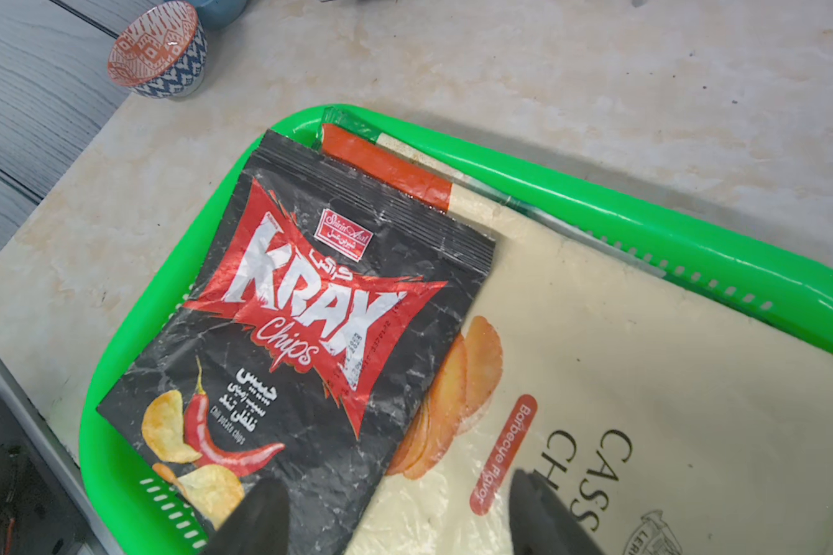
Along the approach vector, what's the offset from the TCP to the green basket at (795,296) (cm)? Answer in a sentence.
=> The forward distance from the fingertips along the approach axis to the green basket at (795,296) is 8.8 cm.
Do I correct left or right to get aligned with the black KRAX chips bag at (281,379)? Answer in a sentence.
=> Relative to the gripper, the black KRAX chips bag at (281,379) is on the left.
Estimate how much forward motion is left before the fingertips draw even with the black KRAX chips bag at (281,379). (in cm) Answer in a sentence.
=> Along where the gripper points, the separation between its tips and the black KRAX chips bag at (281,379) is 10.4 cm.
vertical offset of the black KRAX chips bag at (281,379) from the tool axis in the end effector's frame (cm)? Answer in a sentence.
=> The up/down move of the end effector in its own frame that lines it up with the black KRAX chips bag at (281,379) is 7.0 cm down.
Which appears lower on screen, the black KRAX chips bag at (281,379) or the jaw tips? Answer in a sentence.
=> The jaw tips are lower in the picture.
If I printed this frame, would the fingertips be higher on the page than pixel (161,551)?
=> Yes.
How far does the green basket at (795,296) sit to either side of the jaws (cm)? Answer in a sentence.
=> The lateral move that lines the hand up with the green basket at (795,296) is 16.6 cm to the right.
